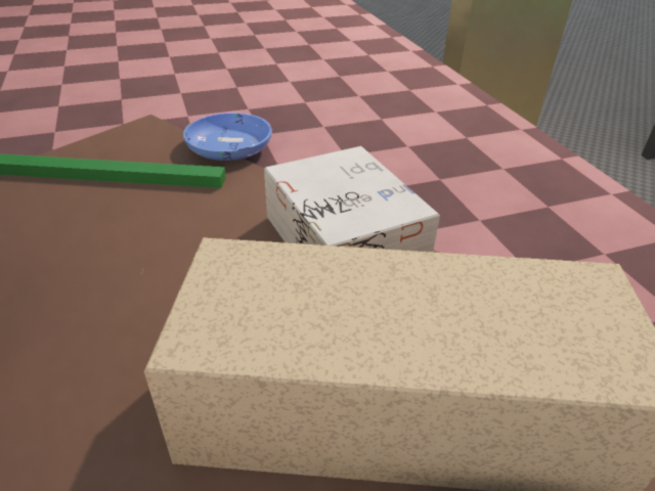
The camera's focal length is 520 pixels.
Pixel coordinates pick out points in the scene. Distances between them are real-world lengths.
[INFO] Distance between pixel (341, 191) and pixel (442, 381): 13 centimetres
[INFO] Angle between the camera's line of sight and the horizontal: 38 deg
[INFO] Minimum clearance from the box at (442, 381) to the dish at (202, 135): 14 centimetres
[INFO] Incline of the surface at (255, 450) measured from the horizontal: 90 deg
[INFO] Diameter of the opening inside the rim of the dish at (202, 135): 6 centimetres
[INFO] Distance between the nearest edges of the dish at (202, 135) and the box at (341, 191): 6 centimetres
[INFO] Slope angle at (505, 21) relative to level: 90 deg
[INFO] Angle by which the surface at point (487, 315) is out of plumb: 90 deg
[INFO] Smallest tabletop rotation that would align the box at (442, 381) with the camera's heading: 86 deg
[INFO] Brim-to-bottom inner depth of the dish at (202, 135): 1 centimetre
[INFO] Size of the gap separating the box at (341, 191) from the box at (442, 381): 2 centimetres
